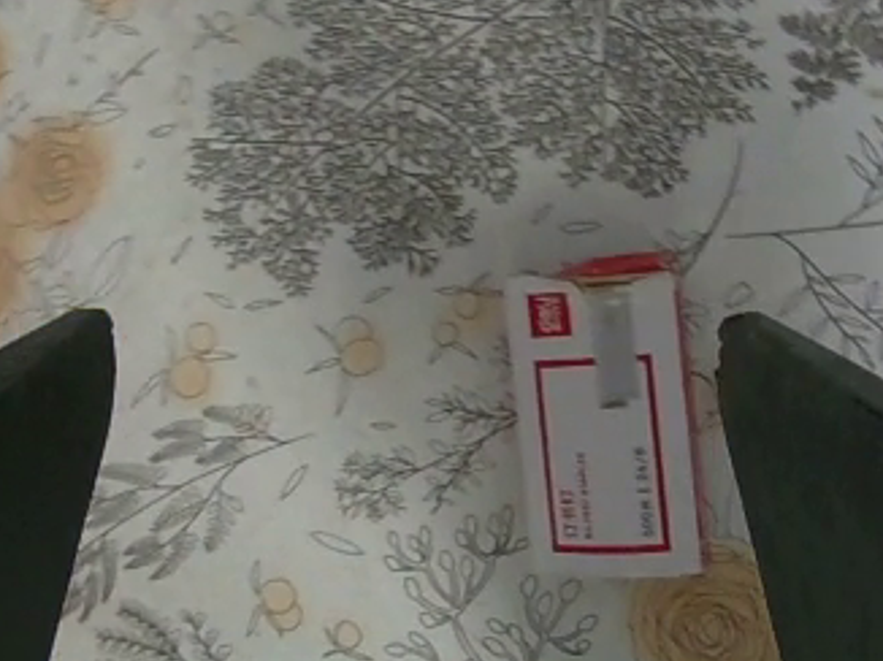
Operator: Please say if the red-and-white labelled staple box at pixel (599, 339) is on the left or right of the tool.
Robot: right
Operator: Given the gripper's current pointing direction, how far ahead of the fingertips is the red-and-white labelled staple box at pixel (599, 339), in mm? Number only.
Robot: 46
